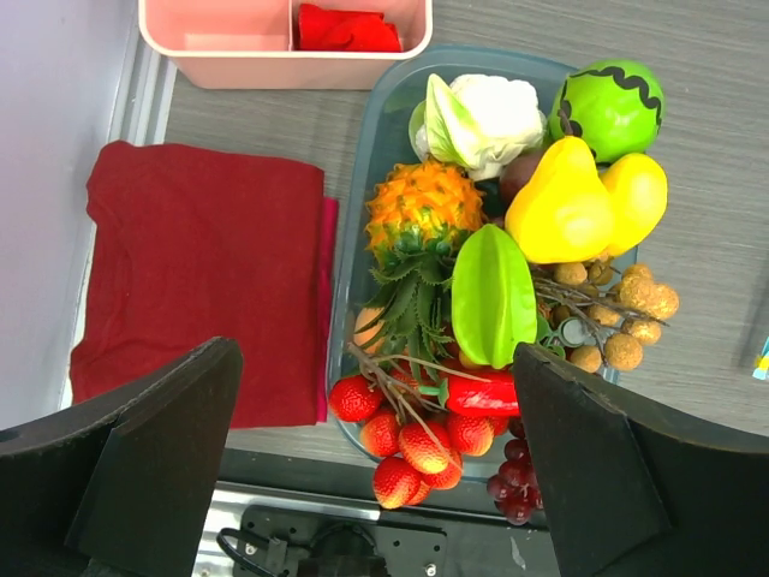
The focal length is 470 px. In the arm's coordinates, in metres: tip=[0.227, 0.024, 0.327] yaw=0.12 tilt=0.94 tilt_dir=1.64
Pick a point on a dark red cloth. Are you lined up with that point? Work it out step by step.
Dark red cloth: at (203, 277)
Spot straight below the gripper: (357, 331)
Error right in the image ≈ -0.135 m
Error up in the image ≈ 0.045 m
Image right, in the arm's axes = (cos(yaw), sin(yaw)) = (cos(0.12), sin(0.12)) = (0.993, 0.120)
Image up, in the arm's axes = (-sin(yaw), cos(yaw)) = (-0.120, 0.993)
Move = error right · image right + error up · image up = -0.135 · (0.993, 0.120) + 0.045 · (-0.120, 0.993) = (-0.139, 0.028) m
Target = tip + move = (0.227, 0.024) + (-0.139, 0.028) = (0.088, 0.052) m
Length of the move = √((-0.139)² + 0.028²) = 0.142 m
Lined up (within 0.02 m)? 0.142 ≥ 0.02, so no
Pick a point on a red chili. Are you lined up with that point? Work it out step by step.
Red chili: at (486, 391)
Spot straight below the gripper: (357, 331)
Error right in the image ≈ 0.089 m
Error up in the image ≈ -0.041 m
Image right, in the arm's axes = (cos(yaw), sin(yaw)) = (cos(0.12), sin(0.12)) = (0.993, 0.120)
Image up, in the arm's axes = (-sin(yaw), cos(yaw)) = (-0.120, 0.993)
Move = error right · image right + error up · image up = 0.089 · (0.993, 0.120) + (-0.041) · (-0.120, 0.993) = (0.093, -0.030) m
Target = tip + move = (0.227, 0.024) + (0.093, -0.030) = (0.320, -0.006) m
Length of the move = √(0.093² + (-0.030)²) = 0.098 m
Lined up (within 0.02 m)? 0.098 ≥ 0.02, so no
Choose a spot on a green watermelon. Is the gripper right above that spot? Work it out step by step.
Green watermelon: at (613, 101)
Spot straight below the gripper: (357, 331)
Error right in the image ≈ 0.182 m
Error up in the image ≈ 0.165 m
Image right, in the arm's axes = (cos(yaw), sin(yaw)) = (cos(0.12), sin(0.12)) = (0.993, 0.120)
Image up, in the arm's axes = (-sin(yaw), cos(yaw)) = (-0.120, 0.993)
Move = error right · image right + error up · image up = 0.182 · (0.993, 0.120) + 0.165 · (-0.120, 0.993) = (0.161, 0.186) m
Target = tip + move = (0.227, 0.024) + (0.161, 0.186) = (0.388, 0.210) m
Length of the move = √(0.161² + 0.186²) = 0.246 m
Lined up (within 0.02 m)? 0.246 ≥ 0.02, so no
